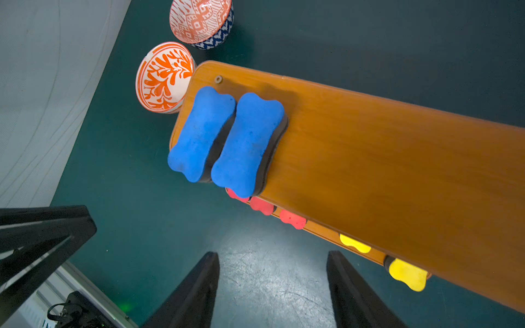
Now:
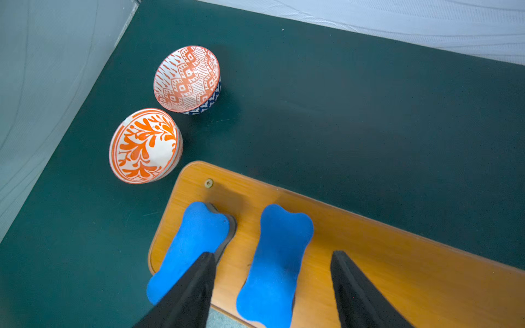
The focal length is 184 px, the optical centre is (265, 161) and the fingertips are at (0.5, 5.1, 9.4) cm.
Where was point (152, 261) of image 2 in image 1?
[173, 141]
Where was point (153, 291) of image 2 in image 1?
[172, 160]
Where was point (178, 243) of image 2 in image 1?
[191, 121]
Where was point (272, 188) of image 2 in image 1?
[277, 77]
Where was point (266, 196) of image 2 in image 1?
[270, 86]
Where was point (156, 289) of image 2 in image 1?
[175, 158]
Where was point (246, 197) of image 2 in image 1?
[251, 88]
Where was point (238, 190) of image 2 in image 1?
[245, 83]
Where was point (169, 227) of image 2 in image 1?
[185, 111]
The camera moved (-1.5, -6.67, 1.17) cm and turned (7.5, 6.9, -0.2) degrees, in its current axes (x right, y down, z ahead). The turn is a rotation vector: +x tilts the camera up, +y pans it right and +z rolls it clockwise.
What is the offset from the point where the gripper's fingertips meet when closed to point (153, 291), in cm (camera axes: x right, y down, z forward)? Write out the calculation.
Same point in image 1: (172, 160)
Lens distortion: small, but non-square pixels can throw off triangulation
Depth ≈ 12.6 cm
Right of the camera ≈ -7.7 cm
Down from the camera ≈ 8.4 cm
From the fingertips = (right, down, depth) − fingertips = (-7.7, 8.4, 12.6) − (0.5, 5.1, 9.4) = (-8.2, 3.3, 3.2) cm
Between the fingers? no
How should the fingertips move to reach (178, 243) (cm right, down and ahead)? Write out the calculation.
Same point in image 1: (191, 121)
Lens distortion: small
With the camera's turn undone = (191, 121) rotated by (-7.5, -6.9, 0.2) degrees = (166, 144)
Disparity in y = 144 − 243 = -99 px
Pixels from centre = 144 − 161 = -17 px
Depth = (focal length × move down − pixels from centre × move ahead) / disparity = (184 × (-6.67) − (-17) × 1.17) / (-99) = (-1227.28 − (-19.89)) / (-99) = -1207.39 / (-99) = 12.2 cm
Right of the camera ≈ -5.8 cm
Down from the camera ≈ 5.1 cm
From the fingertips = (right, down, depth) − fingertips = (-5.8, 5.1, 12.2) − (0.5, 5.1, 9.4) = (-6.3, 0.0, 2.8) cm
Between the fingers? no
